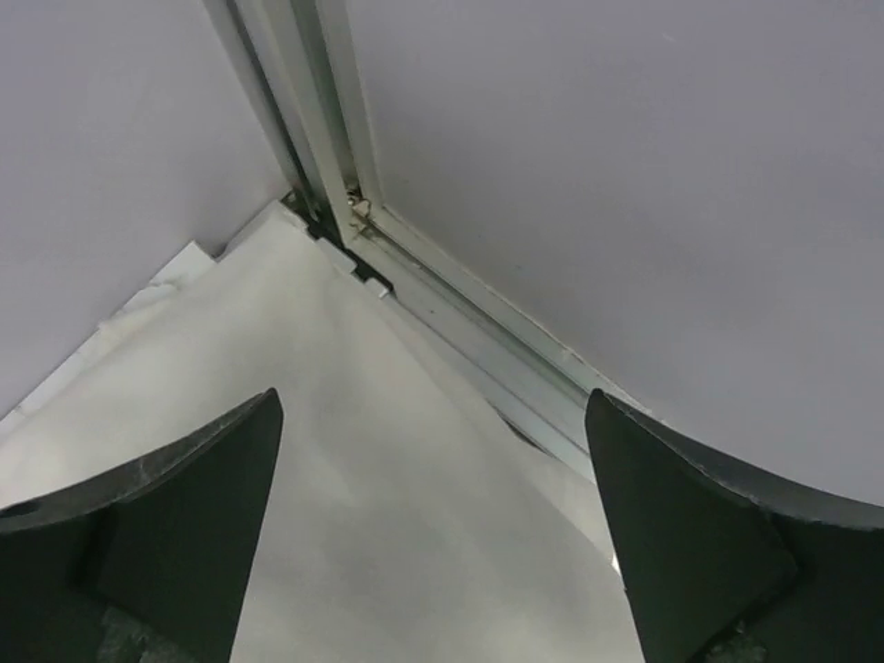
Camera-to-silver metal frame post @ (318, 123) range in m? Roughly is fine. Number only.
Answer: 0.19
Does the extended centerline of the gripper come within 0.03m of the silver metal frame post @ (318, 123)?
Answer: No
